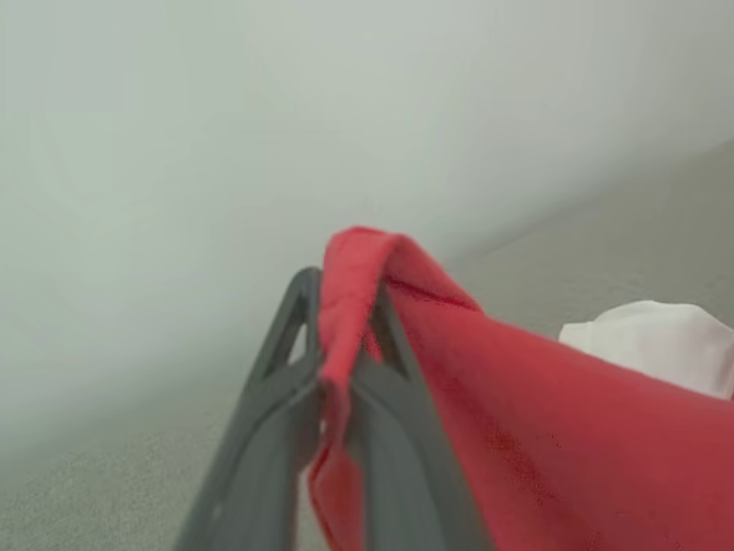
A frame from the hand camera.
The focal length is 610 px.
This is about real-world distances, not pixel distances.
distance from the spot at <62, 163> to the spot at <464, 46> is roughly 13.3 inches
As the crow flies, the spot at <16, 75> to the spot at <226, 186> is 6.3 inches.
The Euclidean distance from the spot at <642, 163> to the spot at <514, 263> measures 13.5 inches.
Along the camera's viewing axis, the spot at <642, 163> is 28.5 inches out.
